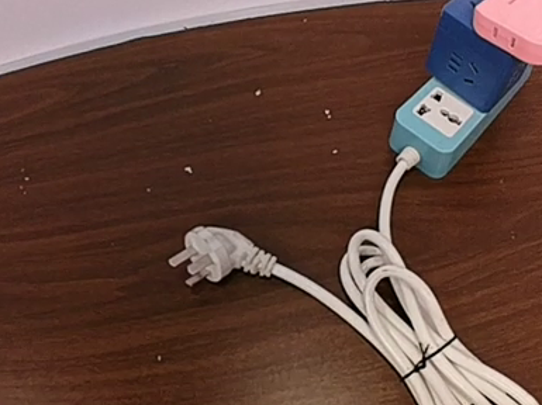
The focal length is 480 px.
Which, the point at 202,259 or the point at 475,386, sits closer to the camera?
the point at 475,386

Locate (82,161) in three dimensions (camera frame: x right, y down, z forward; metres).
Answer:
(-0.148, -0.033, 0.355)

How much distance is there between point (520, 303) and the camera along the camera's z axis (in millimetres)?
274

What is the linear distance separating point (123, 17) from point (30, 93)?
11.6cm

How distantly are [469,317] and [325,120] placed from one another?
0.177 metres

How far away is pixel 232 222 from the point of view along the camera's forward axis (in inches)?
12.55

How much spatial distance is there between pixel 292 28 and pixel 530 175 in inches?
9.39

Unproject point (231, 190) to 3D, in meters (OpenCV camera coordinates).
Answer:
(-0.027, -0.008, 0.332)

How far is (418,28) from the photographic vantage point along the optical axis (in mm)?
403

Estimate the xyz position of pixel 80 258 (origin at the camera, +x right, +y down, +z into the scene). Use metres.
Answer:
(-0.132, 0.039, 0.313)

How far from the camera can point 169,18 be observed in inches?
17.11

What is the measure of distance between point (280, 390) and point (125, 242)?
0.471ft

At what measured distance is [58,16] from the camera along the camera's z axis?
40.7 centimetres

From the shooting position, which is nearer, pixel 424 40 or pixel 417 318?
pixel 417 318

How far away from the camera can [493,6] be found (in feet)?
0.848

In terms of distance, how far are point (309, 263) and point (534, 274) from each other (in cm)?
15.2

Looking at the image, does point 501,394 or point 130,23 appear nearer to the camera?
point 501,394

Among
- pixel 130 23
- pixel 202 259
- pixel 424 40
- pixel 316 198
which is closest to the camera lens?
pixel 202 259

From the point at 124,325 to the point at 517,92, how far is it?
1.153 ft

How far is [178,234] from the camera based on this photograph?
31.7cm

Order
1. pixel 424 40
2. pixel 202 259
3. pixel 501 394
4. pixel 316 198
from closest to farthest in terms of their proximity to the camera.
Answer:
pixel 501 394 < pixel 202 259 < pixel 316 198 < pixel 424 40

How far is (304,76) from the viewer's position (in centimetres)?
38.0

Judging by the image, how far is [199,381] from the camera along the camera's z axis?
0.876ft
